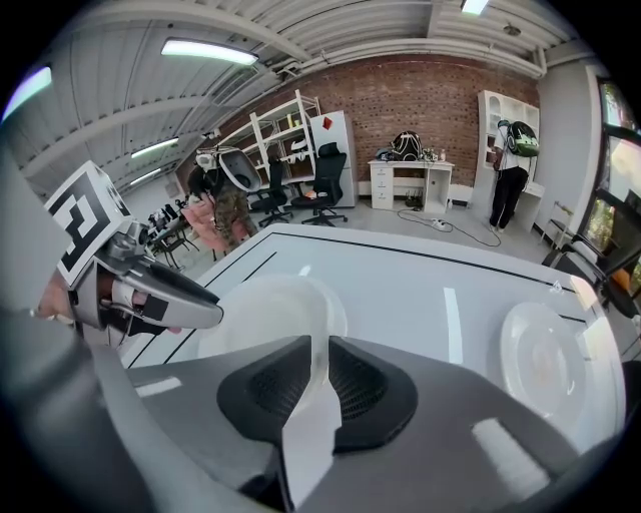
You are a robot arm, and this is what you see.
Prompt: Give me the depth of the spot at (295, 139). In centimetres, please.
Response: Approx. 242.6 cm

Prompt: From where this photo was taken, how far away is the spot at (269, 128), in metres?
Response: Approx. 2.439 m

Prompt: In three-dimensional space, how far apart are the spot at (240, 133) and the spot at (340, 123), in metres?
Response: Approx. 2.167 m

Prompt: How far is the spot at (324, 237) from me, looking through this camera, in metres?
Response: Approx. 0.298 m

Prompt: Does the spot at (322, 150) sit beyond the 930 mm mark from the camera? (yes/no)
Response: Yes

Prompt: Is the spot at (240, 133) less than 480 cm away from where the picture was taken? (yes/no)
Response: Yes

